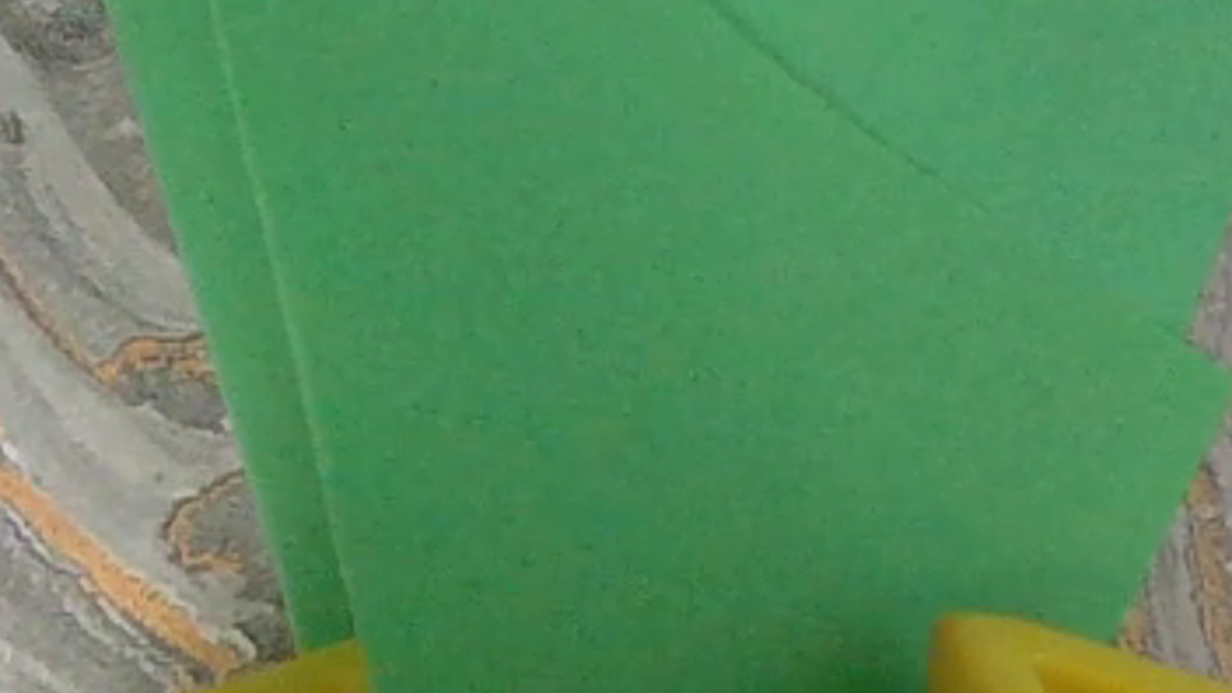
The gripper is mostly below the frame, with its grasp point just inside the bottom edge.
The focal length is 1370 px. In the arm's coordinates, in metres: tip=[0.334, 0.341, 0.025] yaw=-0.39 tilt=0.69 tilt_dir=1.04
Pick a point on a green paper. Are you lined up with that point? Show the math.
Green paper: at (694, 400)
Spot straight below the gripper: (695, 690)
Error right in the image ≈ 0.000 m
Error up in the image ≈ 0.018 m
Image right, in the arm's axes = (cos(yaw), sin(yaw)) = (cos(-0.39), sin(-0.39)) = (0.925, -0.380)
Image up, in the arm's axes = (-sin(yaw), cos(yaw)) = (0.380, 0.925)
Move = error right * image right + error up * image up = 0.000 * (0.925, -0.380) + 0.018 * (0.380, 0.925) = (0.007, 0.017) m
New position = tip + move = (0.334, 0.341) + (0.007, 0.017) = (0.341, 0.358) m
Distance to move = sqrt(0.007^2 + 0.017^2) = 0.018 m
Lined up (within 0.02 m)? 0.018 < 0.02, so yes
